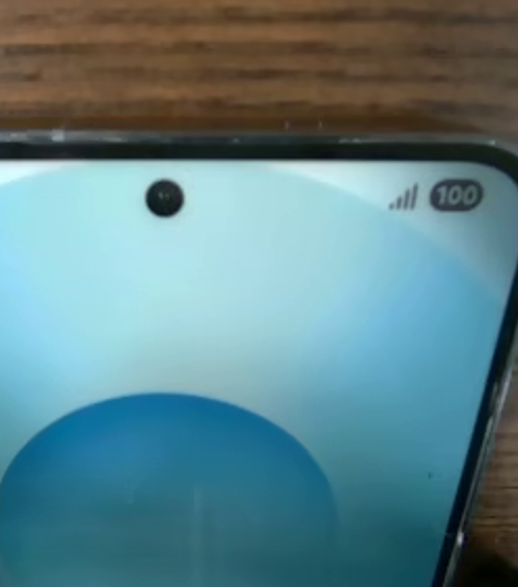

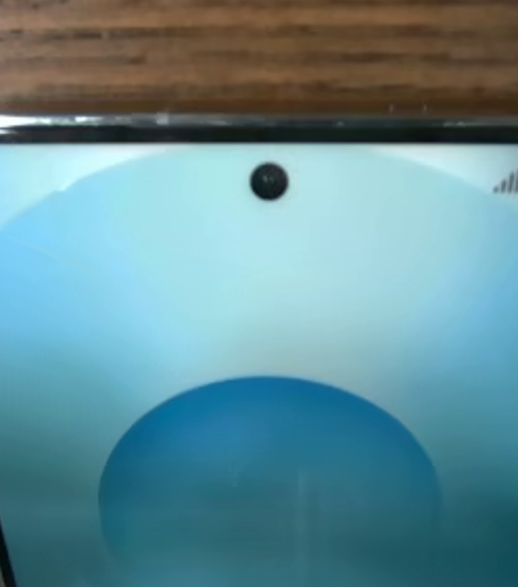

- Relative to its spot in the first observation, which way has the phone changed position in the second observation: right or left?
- right
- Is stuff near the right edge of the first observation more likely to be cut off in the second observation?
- yes
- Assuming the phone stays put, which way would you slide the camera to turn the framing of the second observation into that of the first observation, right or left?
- right
